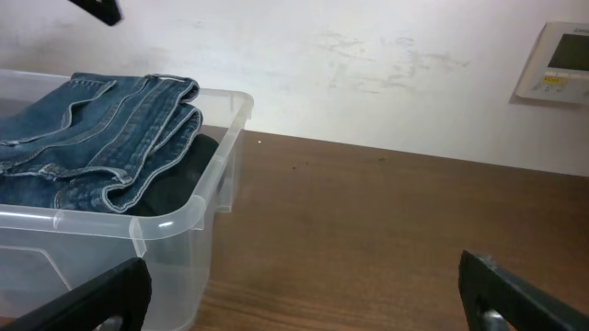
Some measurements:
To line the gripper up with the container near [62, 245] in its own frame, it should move 5.5 inches left and 1.9 inches down.
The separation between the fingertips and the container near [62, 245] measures 6.5 inches.
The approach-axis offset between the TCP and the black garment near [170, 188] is 6.1 inches.
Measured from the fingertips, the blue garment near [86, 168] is 8.3 inches away.
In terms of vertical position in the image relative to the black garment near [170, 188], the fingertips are further down.
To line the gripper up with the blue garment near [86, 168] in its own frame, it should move 6.3 inches left and 1.1 inches down.
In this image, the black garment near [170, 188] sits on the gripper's left.
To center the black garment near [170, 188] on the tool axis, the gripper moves 4.2 inches left and 2.2 inches down.
